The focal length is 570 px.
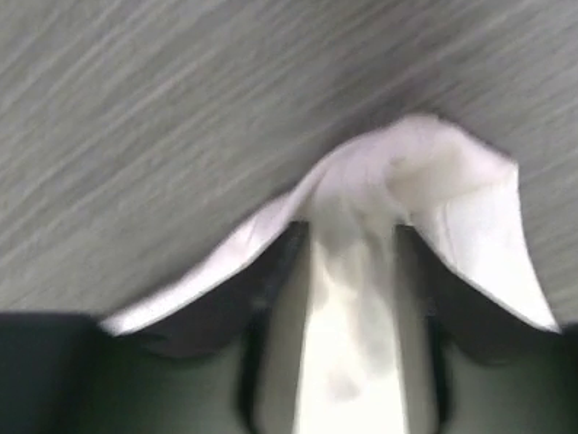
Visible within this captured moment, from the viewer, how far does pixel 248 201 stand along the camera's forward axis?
16.6 centimetres

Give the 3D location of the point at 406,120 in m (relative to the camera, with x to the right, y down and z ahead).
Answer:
(0.030, -0.025, 0.141)

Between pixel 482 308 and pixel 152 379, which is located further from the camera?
pixel 482 308

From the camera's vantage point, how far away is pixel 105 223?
0.185m

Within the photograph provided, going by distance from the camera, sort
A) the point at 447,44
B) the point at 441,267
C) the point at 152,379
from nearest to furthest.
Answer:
the point at 152,379
the point at 441,267
the point at 447,44

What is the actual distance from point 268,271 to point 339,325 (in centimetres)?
6.6

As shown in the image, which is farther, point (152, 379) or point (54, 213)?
point (54, 213)

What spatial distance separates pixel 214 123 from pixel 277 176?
0.075 ft

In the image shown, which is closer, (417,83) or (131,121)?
(417,83)

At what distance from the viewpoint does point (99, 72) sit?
0.541ft

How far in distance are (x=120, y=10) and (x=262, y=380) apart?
117 mm

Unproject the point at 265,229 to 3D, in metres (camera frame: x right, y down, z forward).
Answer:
(-0.006, 0.003, 0.165)

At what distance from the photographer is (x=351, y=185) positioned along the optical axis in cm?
14.9

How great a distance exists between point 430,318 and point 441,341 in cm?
1.1

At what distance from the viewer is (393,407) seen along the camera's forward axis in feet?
0.568

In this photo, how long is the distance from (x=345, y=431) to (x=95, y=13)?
0.468ft

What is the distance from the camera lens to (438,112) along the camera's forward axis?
5.45 inches

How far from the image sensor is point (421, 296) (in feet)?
0.310

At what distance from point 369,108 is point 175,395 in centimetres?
10.6

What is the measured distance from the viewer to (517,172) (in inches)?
5.43

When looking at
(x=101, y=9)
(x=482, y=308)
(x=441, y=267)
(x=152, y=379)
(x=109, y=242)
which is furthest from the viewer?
(x=109, y=242)

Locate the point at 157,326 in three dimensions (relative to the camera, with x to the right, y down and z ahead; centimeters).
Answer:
(-1.8, 1.5, 8.3)

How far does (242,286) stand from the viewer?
102mm
